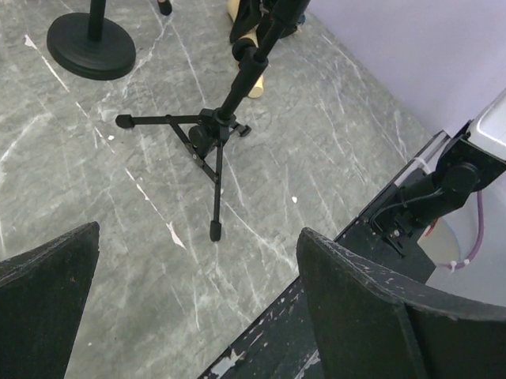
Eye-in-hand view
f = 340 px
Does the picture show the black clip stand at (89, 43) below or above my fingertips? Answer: The black clip stand at (89, 43) appears above the fingertips in the picture.
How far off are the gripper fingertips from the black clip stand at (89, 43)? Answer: Estimated at 37.3 centimetres.
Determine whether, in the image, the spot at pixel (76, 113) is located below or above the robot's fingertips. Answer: The spot at pixel (76, 113) appears above the robot's fingertips in the image.
